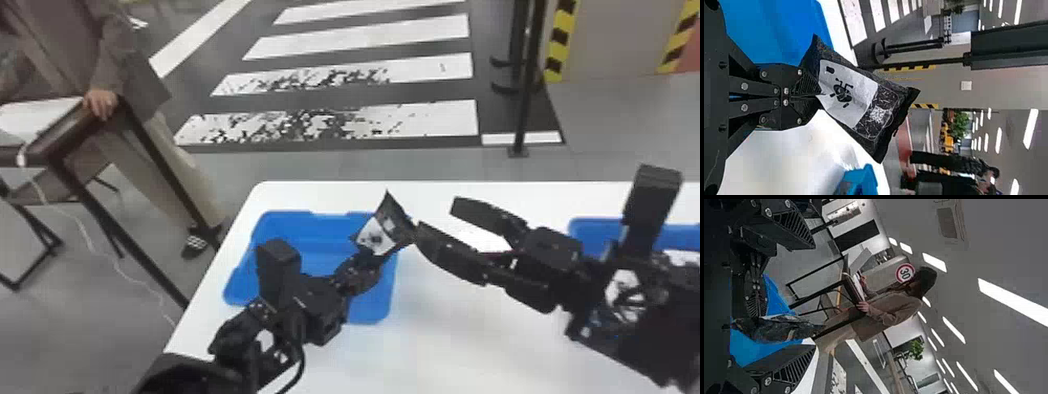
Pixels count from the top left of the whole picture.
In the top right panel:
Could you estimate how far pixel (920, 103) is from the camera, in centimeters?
Maybe 264.2 centimeters.
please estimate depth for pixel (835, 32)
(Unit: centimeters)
The camera is 48.8 centimeters from pixel (835, 32).
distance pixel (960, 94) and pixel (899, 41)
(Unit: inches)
About 68.6 inches apart.
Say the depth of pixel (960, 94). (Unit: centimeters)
That's 235.8 centimeters.
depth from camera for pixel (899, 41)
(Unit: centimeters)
Somewhere near 355.1 centimeters.
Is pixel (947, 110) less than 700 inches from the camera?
yes
